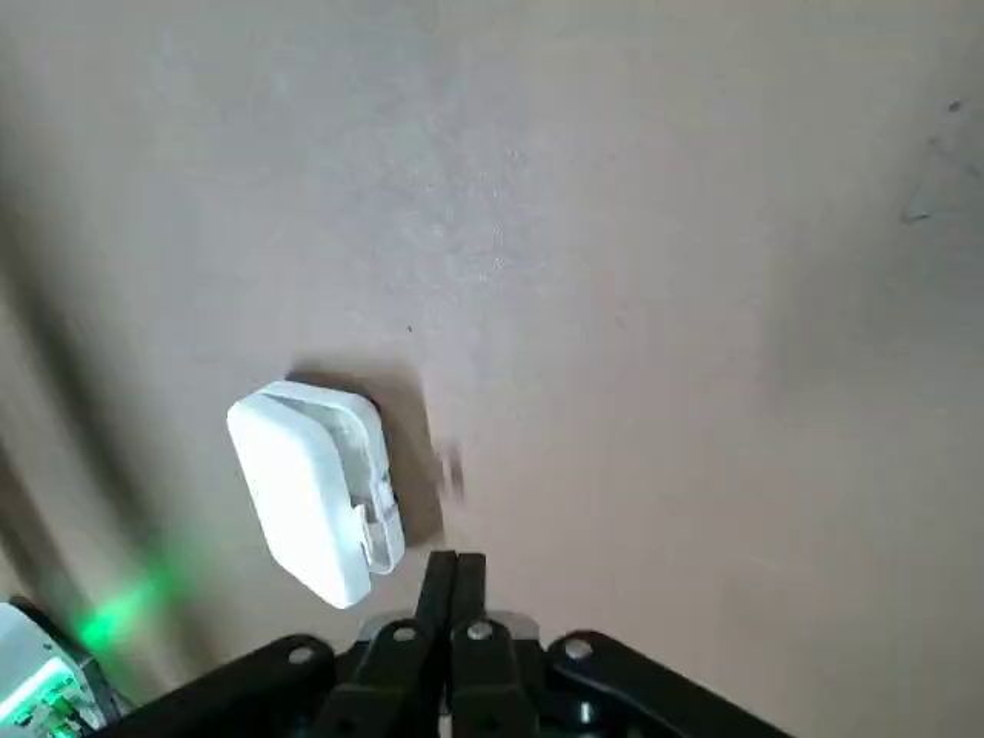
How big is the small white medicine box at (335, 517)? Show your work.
Physical size ≈ 11.8 cm
Endpoints: (290, 382), (362, 598)
Size in the image = √((362 − 290)² + (598 − 382)²) = 228 px
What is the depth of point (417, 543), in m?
0.337
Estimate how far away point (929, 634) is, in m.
0.223
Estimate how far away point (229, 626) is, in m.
0.504
